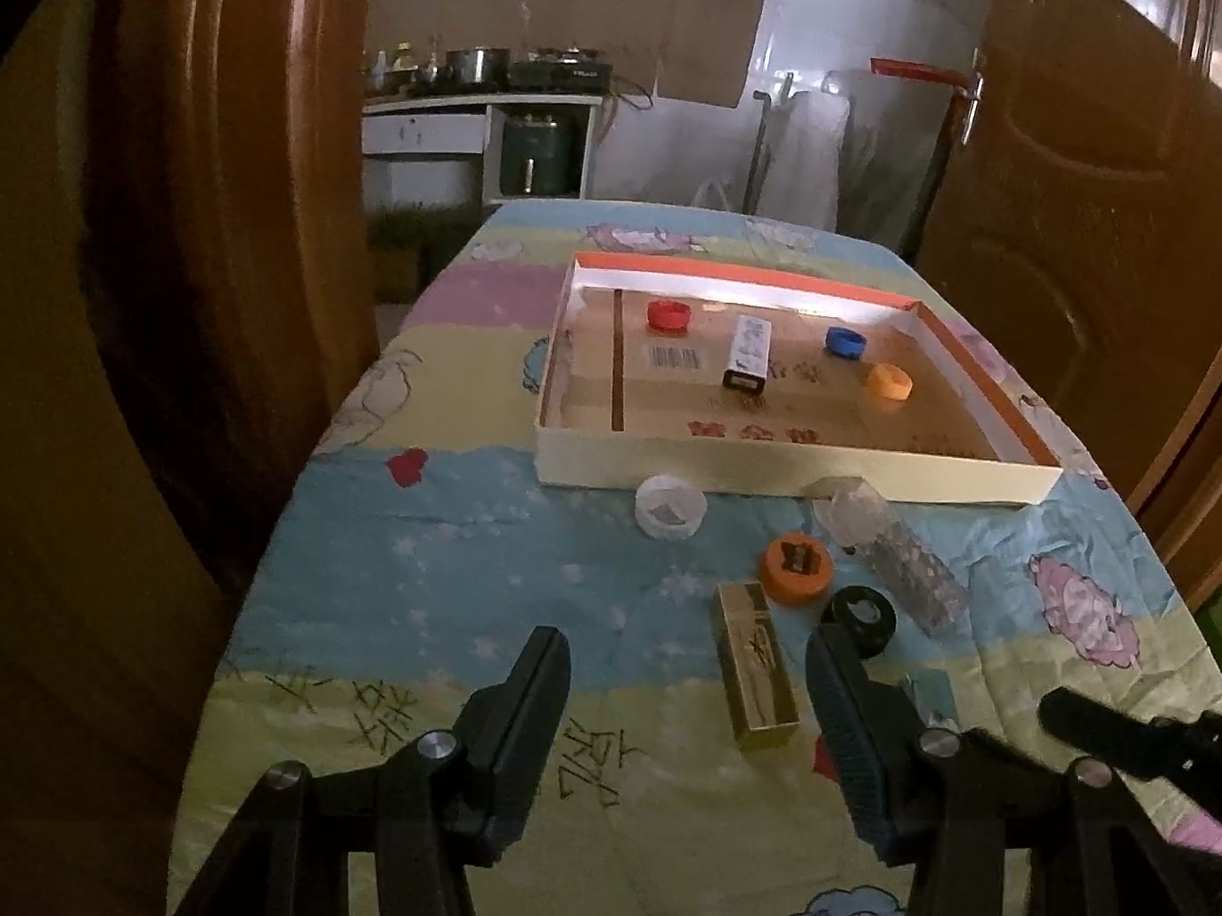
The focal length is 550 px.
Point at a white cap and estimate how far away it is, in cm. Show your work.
Location: (669, 506)
Opposite edges: (635, 505), (706, 510)
Size in the image = sqrt((706 - 635)**2 + (510 - 505)**2) = 71 px
Actual size ~ 3.1 cm
Depth = focal length * actual size / size in the image = 550 * 3.1 / 71 = 24.0 cm
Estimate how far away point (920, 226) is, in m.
1.157
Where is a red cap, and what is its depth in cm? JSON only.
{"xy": [669, 314], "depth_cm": 35.7}
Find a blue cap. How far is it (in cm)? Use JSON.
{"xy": [846, 343], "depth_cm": 36.7}
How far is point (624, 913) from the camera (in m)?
0.123
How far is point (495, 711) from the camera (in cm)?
8.5
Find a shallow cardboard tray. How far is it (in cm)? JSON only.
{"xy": [788, 479], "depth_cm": 25.6}
